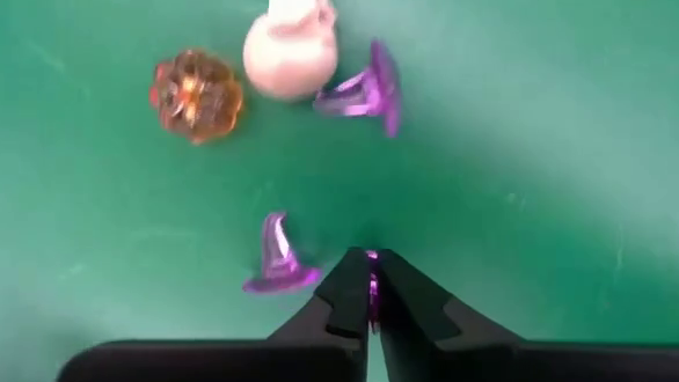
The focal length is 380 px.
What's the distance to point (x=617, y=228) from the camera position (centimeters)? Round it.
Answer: 10 cm.
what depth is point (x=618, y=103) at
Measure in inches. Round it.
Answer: 3 in.
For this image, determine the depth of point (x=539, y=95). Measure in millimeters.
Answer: 88 mm.
